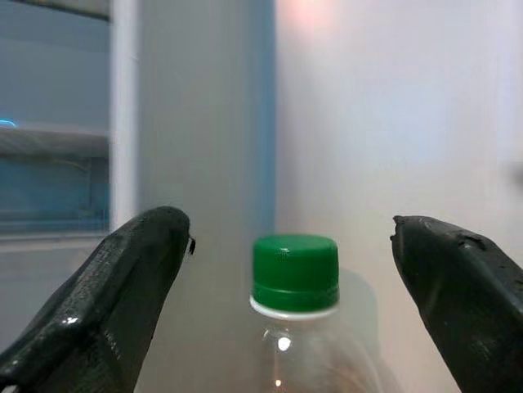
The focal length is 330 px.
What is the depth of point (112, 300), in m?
0.06
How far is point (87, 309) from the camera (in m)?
0.06
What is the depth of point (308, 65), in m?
0.14
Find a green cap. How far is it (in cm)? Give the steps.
Position in the image: (294, 272)
Opposite edges: (252, 273), (338, 273)
Apparent size = 338 - 252 = 86 px
Actual size ≈ 2.4 cm
Distance = focal length · actual size / apparent size = 330 · 2.4 / 86 = 9.2 cm
